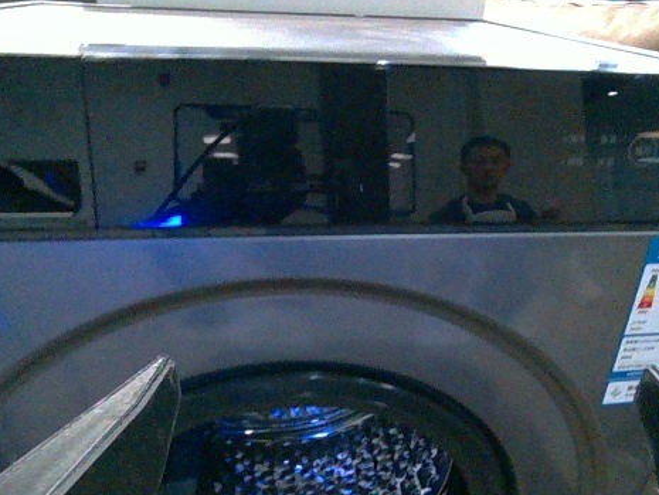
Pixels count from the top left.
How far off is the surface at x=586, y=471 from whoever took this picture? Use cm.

Depth: 41.0 cm.

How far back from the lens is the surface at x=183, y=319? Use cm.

Roughly 31.3 cm.

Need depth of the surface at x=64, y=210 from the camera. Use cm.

The surface at x=64, y=210 sits about 27.9 cm away.

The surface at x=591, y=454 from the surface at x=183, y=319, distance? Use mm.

Looks like 309 mm.

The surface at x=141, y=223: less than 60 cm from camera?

Yes

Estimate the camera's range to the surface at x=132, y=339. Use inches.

The depth is 12.4 in.

